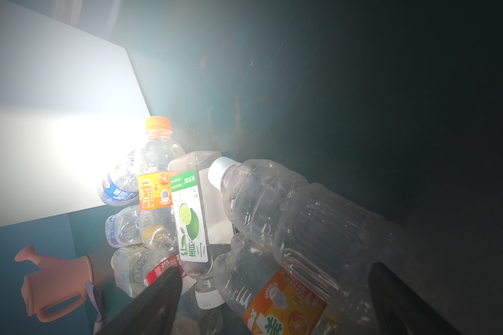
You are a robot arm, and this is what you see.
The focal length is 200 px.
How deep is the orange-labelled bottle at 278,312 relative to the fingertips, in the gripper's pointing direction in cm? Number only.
1.6
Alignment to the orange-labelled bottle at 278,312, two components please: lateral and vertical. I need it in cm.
right 0.8 and down 5.8
